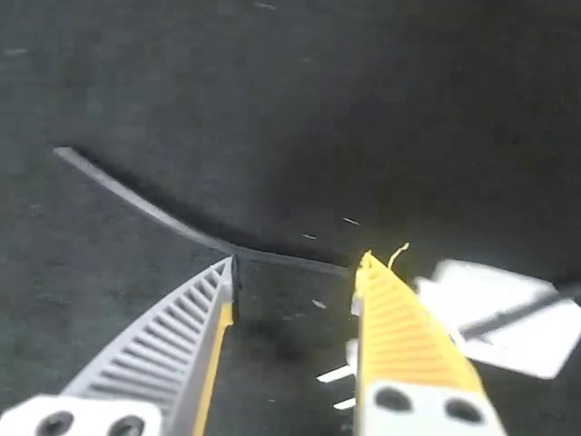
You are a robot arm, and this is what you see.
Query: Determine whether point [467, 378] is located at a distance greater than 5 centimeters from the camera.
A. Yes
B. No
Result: A
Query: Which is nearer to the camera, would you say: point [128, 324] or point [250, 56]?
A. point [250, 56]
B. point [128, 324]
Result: A
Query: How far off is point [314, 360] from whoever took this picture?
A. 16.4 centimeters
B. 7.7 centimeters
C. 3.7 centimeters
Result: A
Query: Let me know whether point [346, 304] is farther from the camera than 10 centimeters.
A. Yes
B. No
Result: A
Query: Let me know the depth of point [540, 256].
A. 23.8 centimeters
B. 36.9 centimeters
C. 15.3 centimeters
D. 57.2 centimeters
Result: C
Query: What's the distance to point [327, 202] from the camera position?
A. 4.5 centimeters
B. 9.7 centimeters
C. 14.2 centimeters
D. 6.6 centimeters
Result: C
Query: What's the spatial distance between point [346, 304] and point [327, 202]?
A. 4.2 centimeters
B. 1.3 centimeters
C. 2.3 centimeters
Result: A
